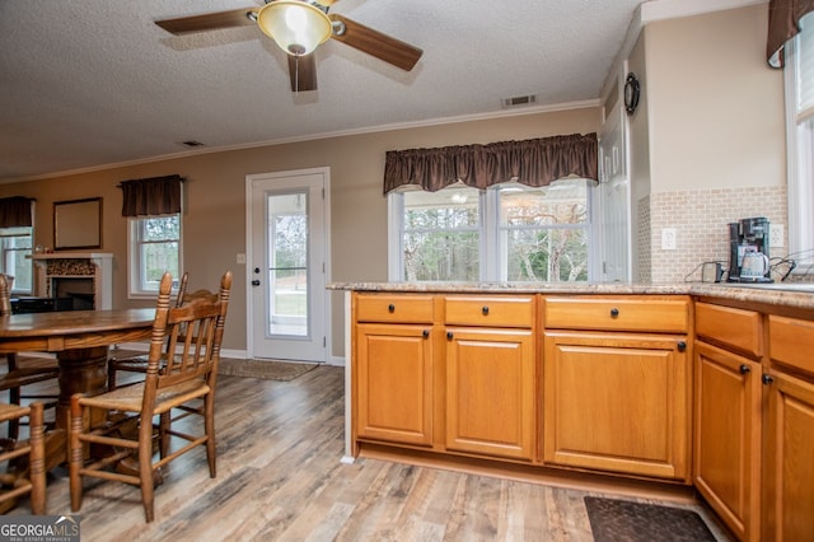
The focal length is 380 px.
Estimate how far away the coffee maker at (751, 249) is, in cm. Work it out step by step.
Edges: (749, 217), (748, 282)
Actual size ≈ 30.7 cm
Size in the image = sqrt((749 - 748)^2 + (282 - 217)^2) = 65 px
Depth = focal length * actual size / size in the image = 380 * 30.7 / 65 = 179.5 cm
